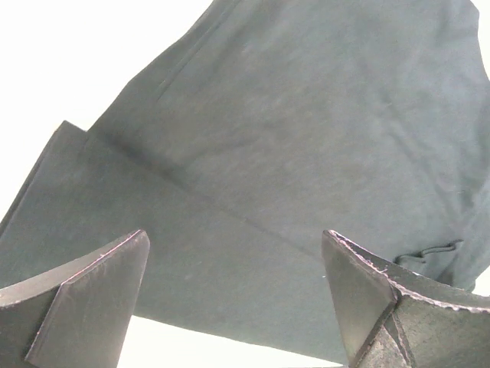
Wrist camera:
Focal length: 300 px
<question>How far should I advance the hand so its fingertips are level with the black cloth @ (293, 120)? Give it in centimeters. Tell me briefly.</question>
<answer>10.8 cm or so.</answer>
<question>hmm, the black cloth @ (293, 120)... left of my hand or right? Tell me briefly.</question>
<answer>Right.</answer>
